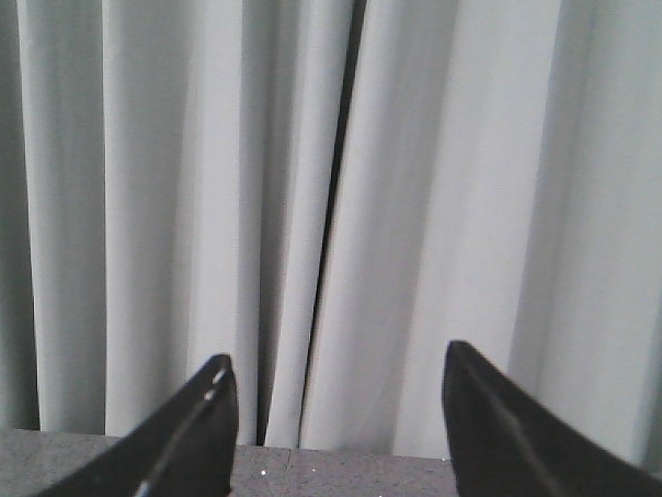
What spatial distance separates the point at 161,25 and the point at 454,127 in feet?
1.122

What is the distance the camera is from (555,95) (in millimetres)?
576

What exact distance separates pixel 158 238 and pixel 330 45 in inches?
11.79

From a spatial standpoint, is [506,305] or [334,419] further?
[334,419]

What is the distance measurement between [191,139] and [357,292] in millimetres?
260

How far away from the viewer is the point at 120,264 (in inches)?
24.75

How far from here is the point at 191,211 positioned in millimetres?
639

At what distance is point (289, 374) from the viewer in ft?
2.117

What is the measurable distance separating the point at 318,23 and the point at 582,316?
18.05 inches

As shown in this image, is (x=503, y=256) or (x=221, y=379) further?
(x=503, y=256)

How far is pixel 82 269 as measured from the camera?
0.673m

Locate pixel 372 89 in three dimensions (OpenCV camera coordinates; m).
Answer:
(0.044, -0.170, 0.575)

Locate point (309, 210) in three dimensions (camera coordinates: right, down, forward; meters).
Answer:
(-0.024, -0.043, 0.599)

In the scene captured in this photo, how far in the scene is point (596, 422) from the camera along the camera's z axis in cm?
67.2

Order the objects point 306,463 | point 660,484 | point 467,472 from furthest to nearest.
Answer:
point 306,463 → point 467,472 → point 660,484

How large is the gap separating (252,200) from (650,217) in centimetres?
44.6

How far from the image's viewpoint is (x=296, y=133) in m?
0.602

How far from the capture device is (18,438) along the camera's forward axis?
654 millimetres

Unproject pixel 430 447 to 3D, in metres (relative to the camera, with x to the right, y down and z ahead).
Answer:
(0.127, 0.253, 0.698)

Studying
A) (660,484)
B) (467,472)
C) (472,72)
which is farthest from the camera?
(472,72)

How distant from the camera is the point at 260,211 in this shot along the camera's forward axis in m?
0.623

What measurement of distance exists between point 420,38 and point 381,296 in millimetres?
295

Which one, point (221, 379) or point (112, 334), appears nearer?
point (221, 379)
